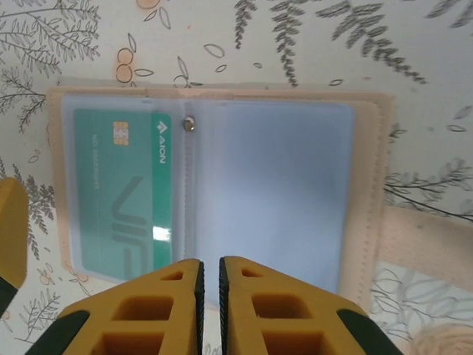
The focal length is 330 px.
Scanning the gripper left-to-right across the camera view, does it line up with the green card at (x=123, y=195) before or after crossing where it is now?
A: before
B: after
A

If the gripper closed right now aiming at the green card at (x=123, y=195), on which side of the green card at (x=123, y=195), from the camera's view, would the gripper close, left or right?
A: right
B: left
A

